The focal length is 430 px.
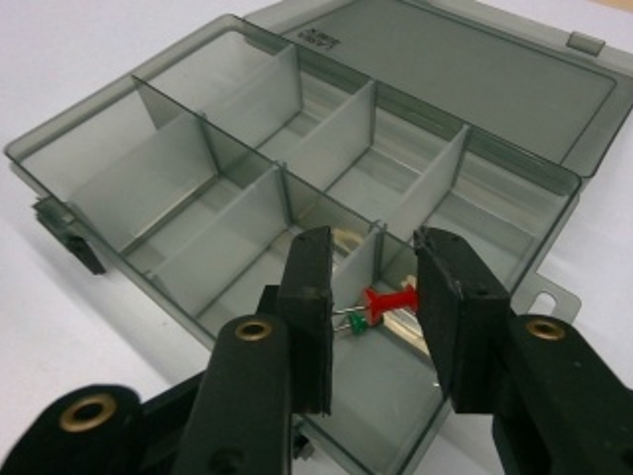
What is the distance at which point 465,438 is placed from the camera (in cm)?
14.7

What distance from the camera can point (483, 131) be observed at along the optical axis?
16.9cm

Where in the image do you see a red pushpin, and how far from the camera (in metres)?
(390, 301), 0.167 metres

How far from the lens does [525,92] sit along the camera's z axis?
0.786 ft

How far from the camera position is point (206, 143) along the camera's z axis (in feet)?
0.654

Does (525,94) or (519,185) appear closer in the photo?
(519,185)

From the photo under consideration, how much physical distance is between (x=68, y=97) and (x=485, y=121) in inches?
9.67

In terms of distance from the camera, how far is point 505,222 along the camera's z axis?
0.192m

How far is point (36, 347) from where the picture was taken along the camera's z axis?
178 millimetres

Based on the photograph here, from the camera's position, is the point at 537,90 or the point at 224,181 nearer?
the point at 224,181

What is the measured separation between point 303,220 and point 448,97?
12.1cm

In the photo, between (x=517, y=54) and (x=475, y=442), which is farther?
(x=517, y=54)

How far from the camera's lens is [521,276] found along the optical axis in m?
0.137

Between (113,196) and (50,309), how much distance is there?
0.188ft

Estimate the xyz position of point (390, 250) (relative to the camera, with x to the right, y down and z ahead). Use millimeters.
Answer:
(27, 5, 154)

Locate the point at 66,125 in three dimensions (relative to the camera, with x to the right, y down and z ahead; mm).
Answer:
(-110, -49, 193)

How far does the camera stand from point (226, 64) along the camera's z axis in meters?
0.238

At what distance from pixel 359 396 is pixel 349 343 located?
21 millimetres

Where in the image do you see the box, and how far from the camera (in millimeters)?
(119,196), 179 millimeters
